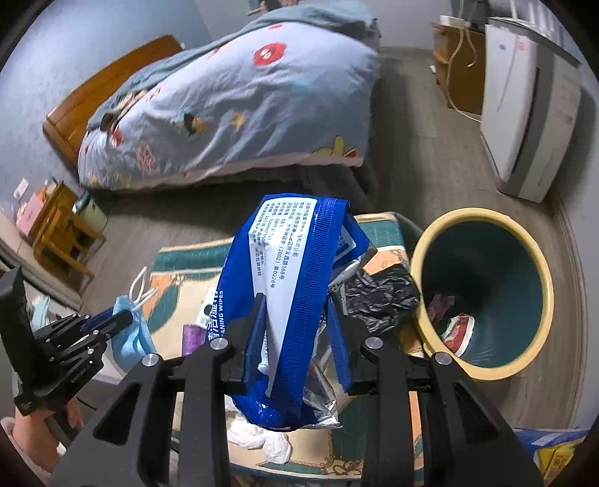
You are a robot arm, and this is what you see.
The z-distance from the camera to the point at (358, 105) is 0.325 m.
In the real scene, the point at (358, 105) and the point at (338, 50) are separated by 0.122 m, point to point.
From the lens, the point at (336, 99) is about 0.320 m away.
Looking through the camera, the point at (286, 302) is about 0.111 m away.
